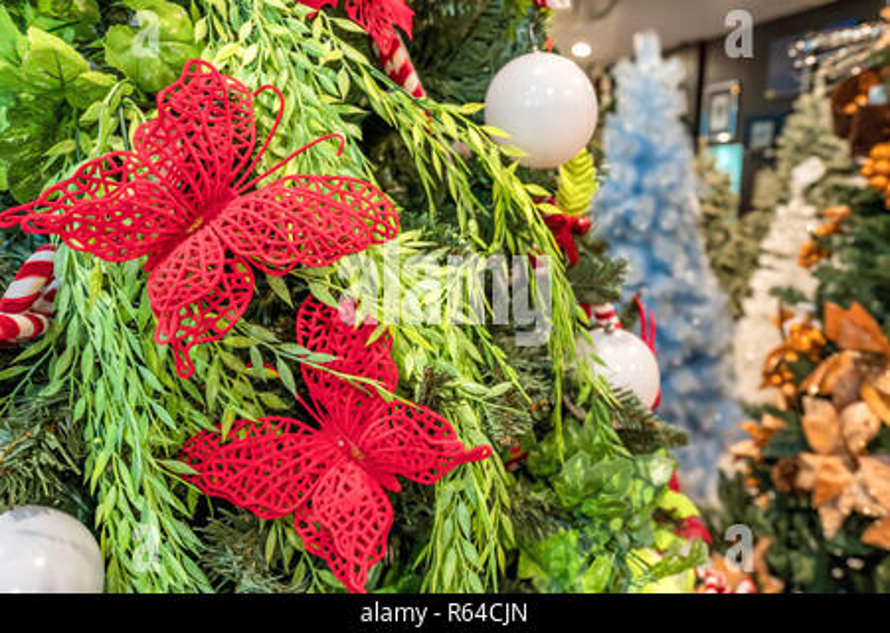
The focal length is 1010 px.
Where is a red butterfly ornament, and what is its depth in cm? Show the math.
Pixel: (335, 450)
Endpoints: (256, 513), (394, 386)
Apparent size = sqrt((394 - 256)**2 + (513 - 386)**2) = 188 px
True size ~ 11.4 cm
Depth = focal length * true size / apparent size = 1010 * 11.4 / 188 = 61.2 cm
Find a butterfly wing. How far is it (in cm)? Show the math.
Pixel: (307, 222)
Endpoints: (220, 232), (394, 210)
Apparent size = sqrt((394 - 220)**2 + (232 - 210)**2) = 175 px
True size ~ 9.9 cm
Depth = focal length * true size / apparent size = 1010 * 9.9 / 175 = 57.1 cm
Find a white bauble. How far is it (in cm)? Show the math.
Pixel: (542, 107)
Endpoints: (505, 66), (578, 151)
Apparent size = sqrt((578 - 505)**2 + (151 - 66)**2) = 112 px
True size ~ 8.2 cm
Depth = focal length * true size / apparent size = 1010 * 8.2 / 112 = 73.9 cm
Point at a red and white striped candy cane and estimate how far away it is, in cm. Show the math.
Pixel: (400, 68)
Endpoints: (372, 42), (420, 97)
Apparent size = sqrt((420 - 372)**2 + (97 - 42)**2) = 73 px
True size ~ 5.2 cm
Depth = focal length * true size / apparent size = 1010 * 5.2 / 73 = 71.9 cm
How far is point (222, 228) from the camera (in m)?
0.56
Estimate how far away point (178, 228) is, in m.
0.57
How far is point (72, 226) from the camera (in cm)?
55.2
